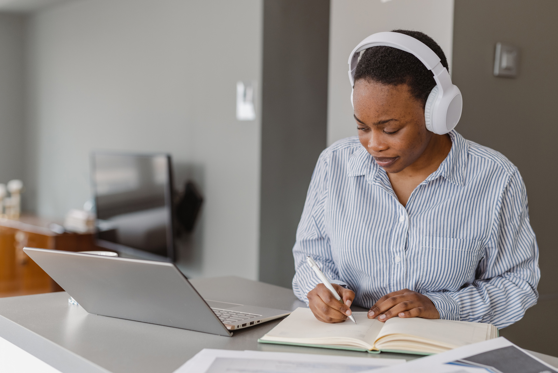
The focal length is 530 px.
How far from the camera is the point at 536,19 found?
1.84 metres

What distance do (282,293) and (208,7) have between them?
2.24m

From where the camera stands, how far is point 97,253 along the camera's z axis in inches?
43.1

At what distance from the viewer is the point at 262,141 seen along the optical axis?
275 cm

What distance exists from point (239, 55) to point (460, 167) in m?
1.88

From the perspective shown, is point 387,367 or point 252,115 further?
point 252,115

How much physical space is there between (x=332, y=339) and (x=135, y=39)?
3270mm

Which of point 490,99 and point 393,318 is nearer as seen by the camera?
point 393,318

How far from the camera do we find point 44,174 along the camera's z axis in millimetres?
4867

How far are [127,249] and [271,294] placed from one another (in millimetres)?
2303

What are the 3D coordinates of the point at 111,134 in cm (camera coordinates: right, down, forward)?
(-125, -39, 393)

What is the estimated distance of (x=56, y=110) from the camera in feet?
15.2

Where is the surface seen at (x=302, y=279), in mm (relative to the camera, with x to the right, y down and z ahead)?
(57, 224, 1271)

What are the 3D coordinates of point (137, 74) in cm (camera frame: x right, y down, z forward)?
(-98, -78, 365)

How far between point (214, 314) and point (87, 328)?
27 centimetres

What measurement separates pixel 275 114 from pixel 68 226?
2.14m

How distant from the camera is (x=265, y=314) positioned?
41.3 inches

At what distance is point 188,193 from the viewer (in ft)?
10.4

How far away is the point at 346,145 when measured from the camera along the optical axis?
1403mm

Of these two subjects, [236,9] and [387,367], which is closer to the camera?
[387,367]

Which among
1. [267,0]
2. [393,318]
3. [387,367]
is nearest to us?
[387,367]

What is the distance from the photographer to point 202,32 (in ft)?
10.2

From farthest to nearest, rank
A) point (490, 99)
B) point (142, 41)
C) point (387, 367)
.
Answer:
point (142, 41) > point (490, 99) > point (387, 367)
